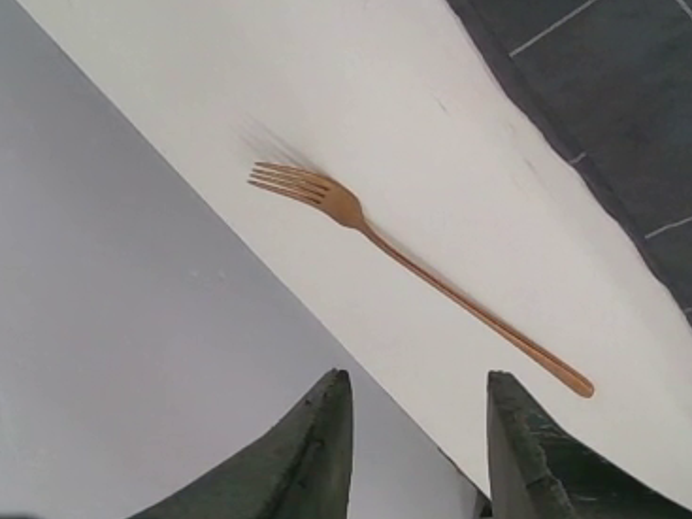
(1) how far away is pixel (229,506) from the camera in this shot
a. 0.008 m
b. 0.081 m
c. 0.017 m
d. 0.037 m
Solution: b.
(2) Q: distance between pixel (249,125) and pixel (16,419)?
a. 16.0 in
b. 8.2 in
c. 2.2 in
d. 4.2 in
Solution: b.
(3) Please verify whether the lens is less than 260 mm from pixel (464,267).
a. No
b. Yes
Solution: a.
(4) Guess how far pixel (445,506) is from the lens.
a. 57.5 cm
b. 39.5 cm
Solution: a.
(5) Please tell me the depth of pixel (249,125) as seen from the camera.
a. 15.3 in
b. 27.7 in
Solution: a.
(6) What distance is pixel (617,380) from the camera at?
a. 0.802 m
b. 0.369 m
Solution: b.
